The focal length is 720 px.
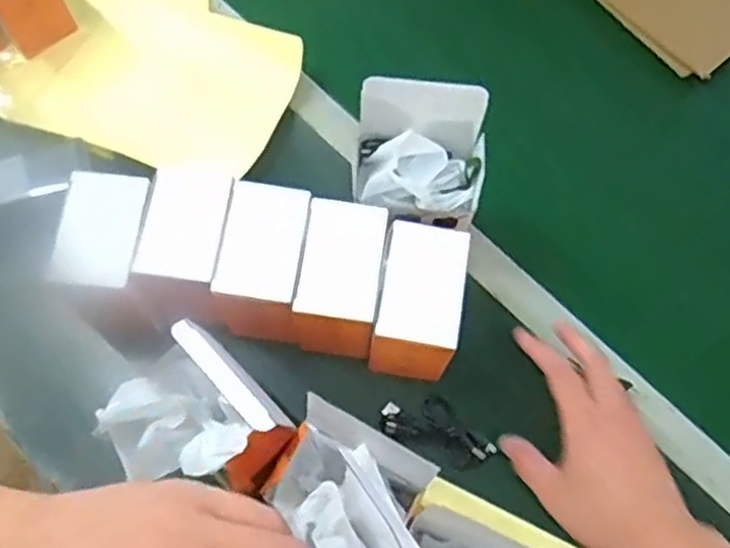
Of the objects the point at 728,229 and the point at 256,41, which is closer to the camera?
the point at 256,41

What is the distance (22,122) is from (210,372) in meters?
0.394

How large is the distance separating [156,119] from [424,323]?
0.362 m

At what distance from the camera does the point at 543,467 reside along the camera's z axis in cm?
48.9

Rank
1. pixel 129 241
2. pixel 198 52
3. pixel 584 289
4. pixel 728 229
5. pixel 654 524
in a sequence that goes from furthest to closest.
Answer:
1. pixel 584 289
2. pixel 728 229
3. pixel 198 52
4. pixel 129 241
5. pixel 654 524

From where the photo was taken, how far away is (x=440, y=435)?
0.626 meters

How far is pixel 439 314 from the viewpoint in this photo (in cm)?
54.8

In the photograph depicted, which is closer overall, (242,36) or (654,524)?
(654,524)

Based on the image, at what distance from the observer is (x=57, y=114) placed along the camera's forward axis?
2.347 ft

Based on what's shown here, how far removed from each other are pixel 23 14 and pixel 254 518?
0.659 meters

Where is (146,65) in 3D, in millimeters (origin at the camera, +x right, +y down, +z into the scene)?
(-218, -207, 715)

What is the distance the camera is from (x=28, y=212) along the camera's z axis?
0.652m

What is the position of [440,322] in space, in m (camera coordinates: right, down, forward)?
(0.057, 0.036, 0.544)

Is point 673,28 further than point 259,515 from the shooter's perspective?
Yes

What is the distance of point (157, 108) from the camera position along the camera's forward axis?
717 millimetres

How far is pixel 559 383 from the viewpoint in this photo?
1.634 ft

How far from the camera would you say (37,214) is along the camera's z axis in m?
0.651

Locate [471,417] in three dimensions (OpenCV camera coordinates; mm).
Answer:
(94, 126, 630)

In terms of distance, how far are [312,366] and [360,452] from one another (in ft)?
0.566

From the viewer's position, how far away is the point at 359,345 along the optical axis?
1.988 ft

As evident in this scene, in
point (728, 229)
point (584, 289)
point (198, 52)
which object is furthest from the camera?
point (584, 289)

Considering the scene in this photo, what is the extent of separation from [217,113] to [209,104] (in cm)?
1.2

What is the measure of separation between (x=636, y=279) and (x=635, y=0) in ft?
1.146
